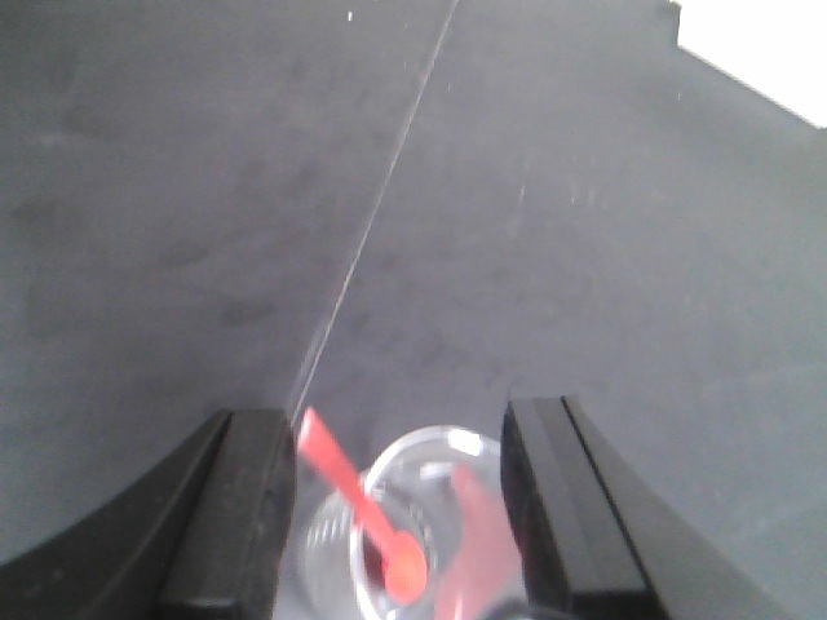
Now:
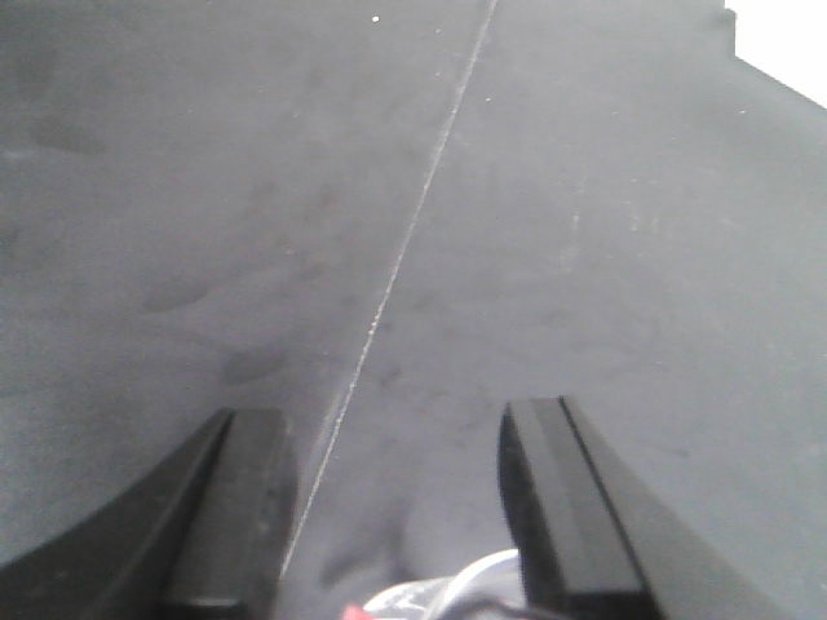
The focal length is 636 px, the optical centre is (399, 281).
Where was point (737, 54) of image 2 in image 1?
[679, 43]
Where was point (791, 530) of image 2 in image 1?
[692, 449]
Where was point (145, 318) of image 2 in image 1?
[159, 273]
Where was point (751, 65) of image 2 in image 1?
[690, 53]
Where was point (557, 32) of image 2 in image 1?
[513, 26]
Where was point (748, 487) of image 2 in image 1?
[657, 414]
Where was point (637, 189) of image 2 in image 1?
[578, 166]
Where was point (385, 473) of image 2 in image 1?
[355, 397]
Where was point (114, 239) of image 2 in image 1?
[131, 209]
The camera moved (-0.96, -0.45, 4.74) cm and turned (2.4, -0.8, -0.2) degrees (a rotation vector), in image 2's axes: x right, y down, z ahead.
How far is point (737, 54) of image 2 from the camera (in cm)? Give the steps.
Match in image 1: (679, 43)
Lens distortion: small
Without the rotation = (679, 43) rotated by (-2.4, 0.8, 0.2) degrees = (686, 73)
Shift in x = 686 - 737 = -51 px
Pixels from centre = 686 - 399 = 287 px
Depth = (focal length · move right - pixels from centre · move ahead) / shift = (636 · (-0.96) - 287 · 4.74) / (-51) = (-610.56 - 1360.38) / (-51) = -1970.94 / (-51) = 38.6 cm
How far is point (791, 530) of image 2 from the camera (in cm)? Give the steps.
Match in image 1: (692, 449)
Lens distortion: small
Without the rotation = (692, 449) rotated by (-2.4, 0.8, 0.2) degrees = (706, 480)
Shift in x = 706 - 791 = -85 px
Pixels from centre = 706 - 399 = 307 px
Depth = (focal length · move right - pixels from centre · move ahead) / shift = (636 · (-0.96) - 307 · 4.74) / (-85) = (-610.56 - 1455.18) / (-85) = -2065.74 / (-85) = 24.3 cm
